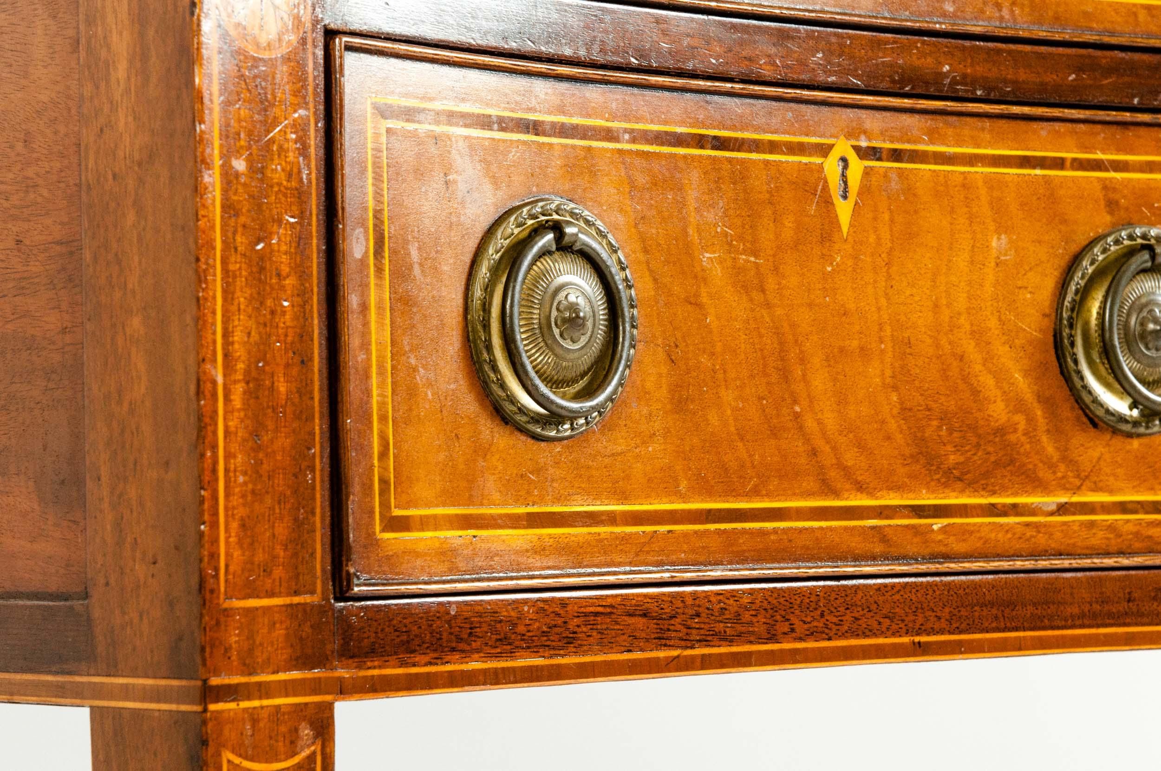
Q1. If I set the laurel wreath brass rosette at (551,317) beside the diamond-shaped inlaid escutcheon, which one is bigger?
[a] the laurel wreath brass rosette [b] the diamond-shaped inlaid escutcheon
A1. [a] the laurel wreath brass rosette

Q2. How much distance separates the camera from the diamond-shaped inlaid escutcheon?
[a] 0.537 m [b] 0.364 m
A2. [a] 0.537 m

